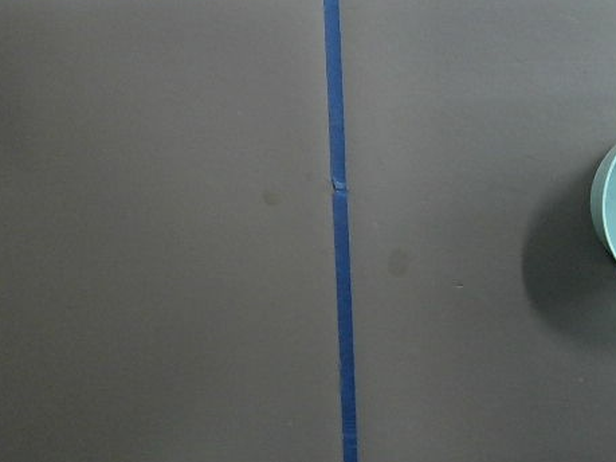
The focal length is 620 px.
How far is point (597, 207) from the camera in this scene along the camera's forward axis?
373 millimetres

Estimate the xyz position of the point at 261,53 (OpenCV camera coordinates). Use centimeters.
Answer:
(-2.9, -11.2, 39.1)

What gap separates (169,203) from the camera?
40.3 centimetres

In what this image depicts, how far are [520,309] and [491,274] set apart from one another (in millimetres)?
30

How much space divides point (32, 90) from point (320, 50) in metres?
0.18

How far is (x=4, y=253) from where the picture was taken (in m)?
0.41

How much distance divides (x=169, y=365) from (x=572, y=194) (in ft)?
0.93

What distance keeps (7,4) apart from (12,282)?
173mm

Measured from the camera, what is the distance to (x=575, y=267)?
40.0 centimetres

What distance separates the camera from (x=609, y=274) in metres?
0.40

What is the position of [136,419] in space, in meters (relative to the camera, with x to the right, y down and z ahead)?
(-0.110, 0.121, 0.418)

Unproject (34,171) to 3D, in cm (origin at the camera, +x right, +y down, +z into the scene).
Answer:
(-17.0, -3.8, 40.3)

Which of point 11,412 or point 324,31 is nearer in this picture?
point 324,31

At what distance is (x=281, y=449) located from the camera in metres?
0.42

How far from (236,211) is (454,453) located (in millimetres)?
215

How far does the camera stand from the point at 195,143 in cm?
39.9

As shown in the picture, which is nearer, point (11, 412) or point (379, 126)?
point (379, 126)

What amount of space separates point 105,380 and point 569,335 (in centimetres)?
30.4

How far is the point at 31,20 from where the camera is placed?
39.4 cm

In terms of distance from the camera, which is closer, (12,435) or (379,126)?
(379,126)

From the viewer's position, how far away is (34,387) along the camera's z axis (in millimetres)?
418
